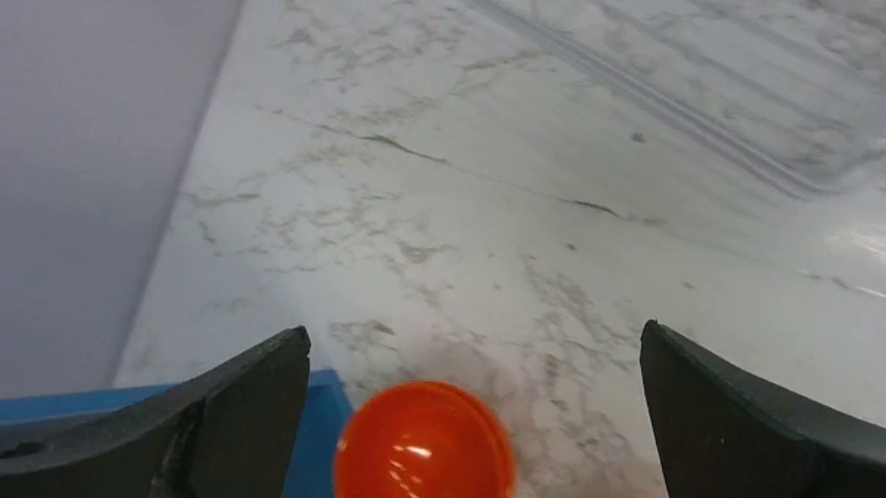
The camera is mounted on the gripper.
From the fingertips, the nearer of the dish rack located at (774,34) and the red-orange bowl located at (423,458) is the red-orange bowl.
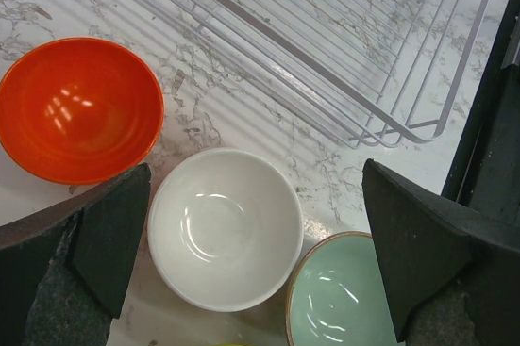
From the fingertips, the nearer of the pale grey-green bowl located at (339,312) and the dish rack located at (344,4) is the pale grey-green bowl.
